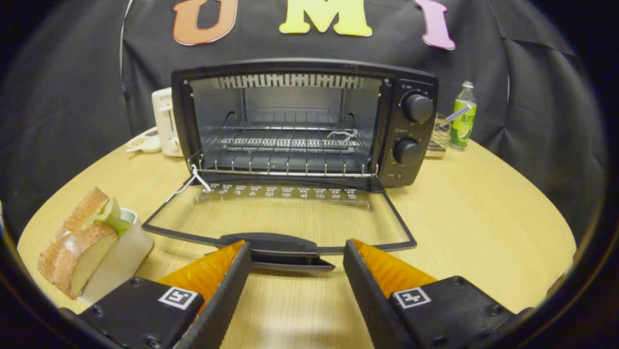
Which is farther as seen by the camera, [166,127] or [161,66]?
[161,66]

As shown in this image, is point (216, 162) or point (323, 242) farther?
point (216, 162)

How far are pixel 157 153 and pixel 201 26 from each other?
2.049 ft

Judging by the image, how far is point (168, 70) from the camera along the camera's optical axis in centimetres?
57.3

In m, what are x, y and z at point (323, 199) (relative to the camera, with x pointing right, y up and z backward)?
(0.019, -0.040, -0.288)

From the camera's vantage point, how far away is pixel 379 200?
0.934 feet

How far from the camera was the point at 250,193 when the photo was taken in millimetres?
294

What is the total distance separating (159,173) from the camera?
32.0 centimetres

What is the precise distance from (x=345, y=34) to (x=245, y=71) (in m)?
0.635

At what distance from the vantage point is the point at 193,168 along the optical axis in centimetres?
26.6

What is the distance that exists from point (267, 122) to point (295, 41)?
1.477 ft

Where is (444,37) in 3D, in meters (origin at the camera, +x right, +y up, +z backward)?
(0.579, 0.637, -0.517)

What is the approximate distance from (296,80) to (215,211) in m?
0.216

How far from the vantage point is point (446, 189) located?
0.306 meters

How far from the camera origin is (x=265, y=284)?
0.168m

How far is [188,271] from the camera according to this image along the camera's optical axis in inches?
3.68

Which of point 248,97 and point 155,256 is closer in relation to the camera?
point 155,256

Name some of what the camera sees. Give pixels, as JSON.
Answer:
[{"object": "door handle", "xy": [276, 249]}]
